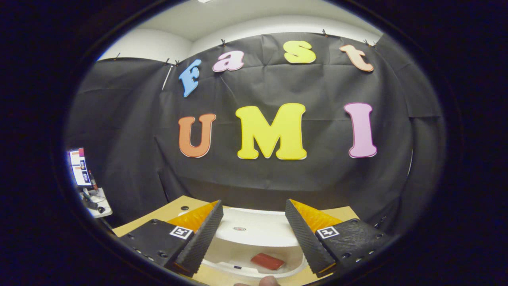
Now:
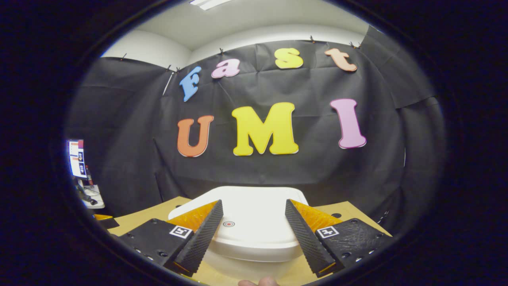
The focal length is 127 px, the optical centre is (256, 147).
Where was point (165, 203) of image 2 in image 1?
[170, 205]
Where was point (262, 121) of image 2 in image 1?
[269, 123]
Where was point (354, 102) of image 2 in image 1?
[369, 108]
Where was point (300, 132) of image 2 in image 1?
[310, 138]
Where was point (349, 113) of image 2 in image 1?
[363, 119]
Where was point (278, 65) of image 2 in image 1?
[288, 59]
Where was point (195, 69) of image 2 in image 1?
[194, 62]
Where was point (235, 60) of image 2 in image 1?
[239, 52]
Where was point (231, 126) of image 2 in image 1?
[235, 127]
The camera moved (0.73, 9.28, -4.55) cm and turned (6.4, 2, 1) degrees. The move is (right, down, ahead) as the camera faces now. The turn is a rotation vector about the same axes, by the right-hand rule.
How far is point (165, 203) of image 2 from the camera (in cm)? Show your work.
In image 1: (170, 205)
Lens distortion: too large to triangulate
Depth ≈ 59.5 cm
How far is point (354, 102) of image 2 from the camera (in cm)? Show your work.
In image 1: (369, 108)
Lens distortion: too large to triangulate
Depth ≈ 50.4 cm
